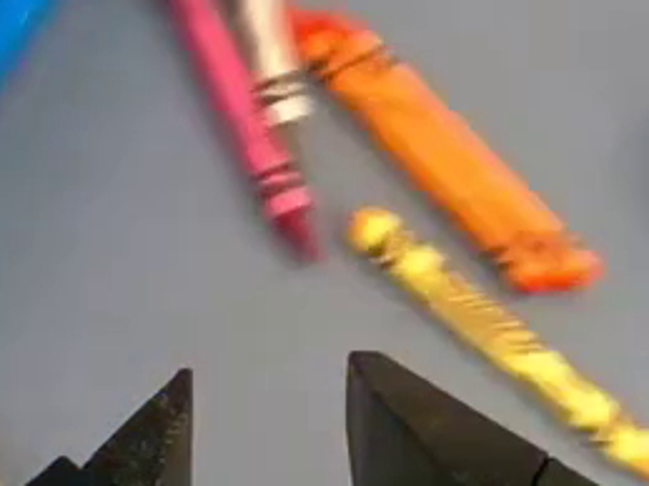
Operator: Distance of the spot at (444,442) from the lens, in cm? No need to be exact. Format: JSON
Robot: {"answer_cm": 8}
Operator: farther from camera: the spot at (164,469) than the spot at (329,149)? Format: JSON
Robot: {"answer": false}
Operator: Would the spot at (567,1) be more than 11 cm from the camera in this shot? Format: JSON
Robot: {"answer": true}
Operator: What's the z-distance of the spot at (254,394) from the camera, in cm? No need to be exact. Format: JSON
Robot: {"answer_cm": 16}
